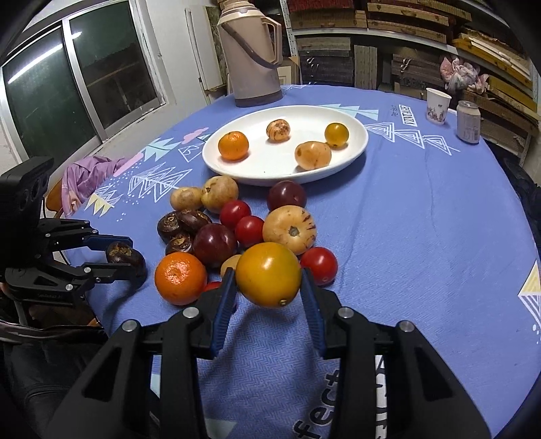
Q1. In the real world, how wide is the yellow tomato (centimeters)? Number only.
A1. 4

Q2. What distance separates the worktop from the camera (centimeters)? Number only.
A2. 18

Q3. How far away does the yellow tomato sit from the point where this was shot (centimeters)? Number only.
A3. 10

